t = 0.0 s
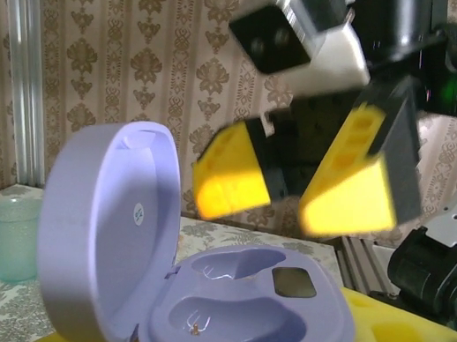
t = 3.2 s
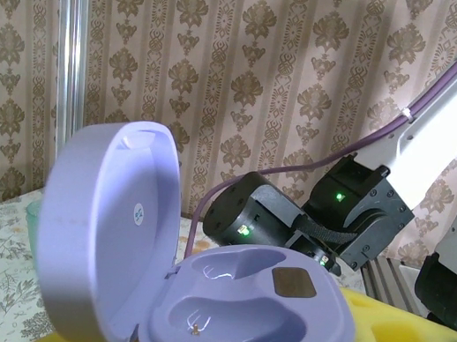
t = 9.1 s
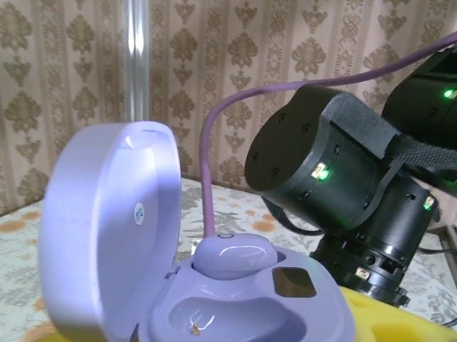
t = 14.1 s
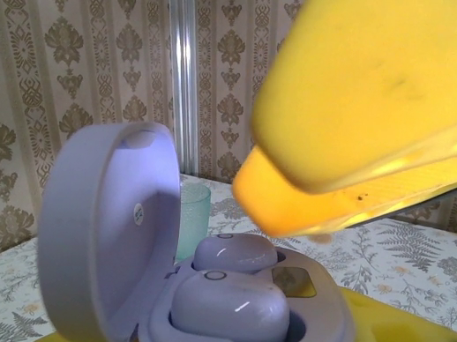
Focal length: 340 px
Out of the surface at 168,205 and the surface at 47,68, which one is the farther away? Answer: surface at 47,68
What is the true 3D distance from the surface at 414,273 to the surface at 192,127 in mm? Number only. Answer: 579
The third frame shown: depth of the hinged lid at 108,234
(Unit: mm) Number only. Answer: 66
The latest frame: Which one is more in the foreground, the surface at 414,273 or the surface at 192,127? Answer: surface at 414,273
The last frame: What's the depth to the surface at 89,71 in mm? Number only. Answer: 617
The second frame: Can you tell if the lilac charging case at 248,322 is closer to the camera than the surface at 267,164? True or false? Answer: True.
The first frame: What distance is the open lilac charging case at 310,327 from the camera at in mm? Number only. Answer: 56
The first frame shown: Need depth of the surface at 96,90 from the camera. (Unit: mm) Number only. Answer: 755
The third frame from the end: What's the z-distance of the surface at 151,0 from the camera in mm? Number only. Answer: 727
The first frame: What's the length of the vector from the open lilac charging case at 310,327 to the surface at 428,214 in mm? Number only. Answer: 769
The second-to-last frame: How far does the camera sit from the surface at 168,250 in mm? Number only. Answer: 94
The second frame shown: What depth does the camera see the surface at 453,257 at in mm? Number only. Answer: 383
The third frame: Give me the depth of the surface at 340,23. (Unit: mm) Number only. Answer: 651
